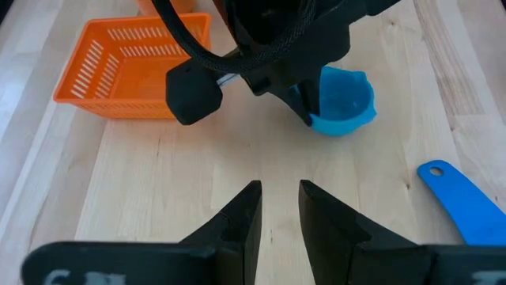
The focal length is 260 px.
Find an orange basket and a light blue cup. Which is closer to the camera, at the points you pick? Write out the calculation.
Orange basket: at (127, 51), depth ≈ 32.8 cm
Light blue cup: at (346, 92), depth ≈ 25.6 cm
Comparison: 25.6 < 32.8
Answer: light blue cup
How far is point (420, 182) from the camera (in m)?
0.23
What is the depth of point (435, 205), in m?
0.23
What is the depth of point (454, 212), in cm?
20.5
